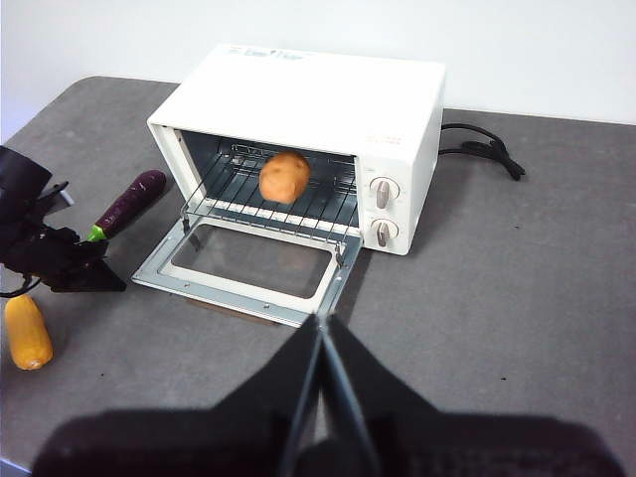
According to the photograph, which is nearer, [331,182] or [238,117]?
[238,117]

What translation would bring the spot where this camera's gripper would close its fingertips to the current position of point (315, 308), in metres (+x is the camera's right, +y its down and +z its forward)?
(-0.014, 0.070, 0.469)

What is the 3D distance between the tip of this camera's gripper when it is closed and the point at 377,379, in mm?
44

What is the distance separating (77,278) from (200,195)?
0.212 m

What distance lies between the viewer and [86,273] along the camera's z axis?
2.020 feet

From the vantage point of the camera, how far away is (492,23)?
75.0 centimetres

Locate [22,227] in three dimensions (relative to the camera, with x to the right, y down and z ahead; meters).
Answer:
(-0.355, -0.012, 0.526)

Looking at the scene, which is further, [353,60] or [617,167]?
[617,167]

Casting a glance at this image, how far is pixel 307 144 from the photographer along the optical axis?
540mm

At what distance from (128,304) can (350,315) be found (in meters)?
0.329

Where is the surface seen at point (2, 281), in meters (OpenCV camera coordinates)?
(-0.511, 0.070, 0.710)

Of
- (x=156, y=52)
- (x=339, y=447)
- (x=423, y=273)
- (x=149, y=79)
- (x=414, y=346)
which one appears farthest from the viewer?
(x=149, y=79)

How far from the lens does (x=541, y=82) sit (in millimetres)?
806

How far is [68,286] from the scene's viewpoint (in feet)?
1.991

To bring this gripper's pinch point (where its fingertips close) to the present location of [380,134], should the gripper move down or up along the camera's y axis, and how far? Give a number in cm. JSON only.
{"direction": "up", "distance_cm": 14.9}

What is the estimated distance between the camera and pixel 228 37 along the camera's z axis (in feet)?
3.024

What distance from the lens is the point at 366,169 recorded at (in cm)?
53.5

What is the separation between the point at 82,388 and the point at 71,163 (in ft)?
1.638

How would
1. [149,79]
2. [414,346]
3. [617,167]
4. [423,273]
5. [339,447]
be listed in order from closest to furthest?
[339,447] < [414,346] < [423,273] < [617,167] < [149,79]

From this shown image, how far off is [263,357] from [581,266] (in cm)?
45.7

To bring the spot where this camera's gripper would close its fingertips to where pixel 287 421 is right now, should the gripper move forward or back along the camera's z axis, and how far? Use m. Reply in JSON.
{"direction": "back", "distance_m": 0.062}

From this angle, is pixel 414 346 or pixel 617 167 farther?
pixel 617 167

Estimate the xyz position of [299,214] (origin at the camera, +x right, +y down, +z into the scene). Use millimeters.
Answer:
(-40, -35, 672)

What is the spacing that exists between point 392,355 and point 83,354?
41.8 centimetres

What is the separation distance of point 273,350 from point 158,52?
0.759 meters

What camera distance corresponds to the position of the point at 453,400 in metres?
0.531

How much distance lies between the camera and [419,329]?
0.594 meters
